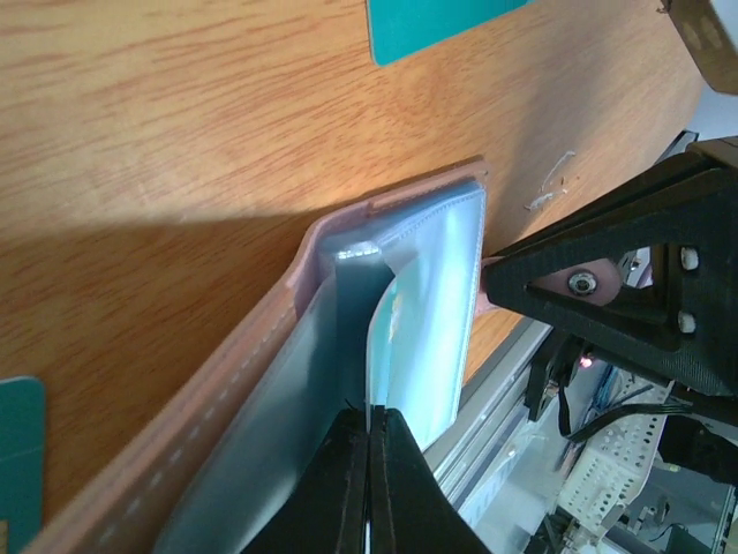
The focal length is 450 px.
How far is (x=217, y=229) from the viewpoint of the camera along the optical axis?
0.079 meters

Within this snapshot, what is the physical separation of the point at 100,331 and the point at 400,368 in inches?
2.95

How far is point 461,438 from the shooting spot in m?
0.233

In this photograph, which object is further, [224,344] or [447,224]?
[447,224]

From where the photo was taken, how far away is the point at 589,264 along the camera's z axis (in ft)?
0.500

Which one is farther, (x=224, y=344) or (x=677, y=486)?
(x=677, y=486)

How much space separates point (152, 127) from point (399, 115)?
5.8 centimetres

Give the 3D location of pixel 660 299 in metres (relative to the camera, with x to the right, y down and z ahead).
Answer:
(0.106, 0.009, 0.160)

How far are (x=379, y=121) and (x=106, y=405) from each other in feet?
0.253

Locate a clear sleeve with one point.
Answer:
[429,323]

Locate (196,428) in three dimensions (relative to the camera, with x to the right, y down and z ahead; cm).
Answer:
(-3.0, 2.8, 8.1)

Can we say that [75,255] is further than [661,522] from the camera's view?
No

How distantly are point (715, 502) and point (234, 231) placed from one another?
4147 millimetres

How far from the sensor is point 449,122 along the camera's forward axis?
122mm

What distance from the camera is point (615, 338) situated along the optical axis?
0.149 meters

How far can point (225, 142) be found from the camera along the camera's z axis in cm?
7.4

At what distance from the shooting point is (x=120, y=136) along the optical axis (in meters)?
0.062

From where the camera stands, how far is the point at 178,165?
6.9 centimetres
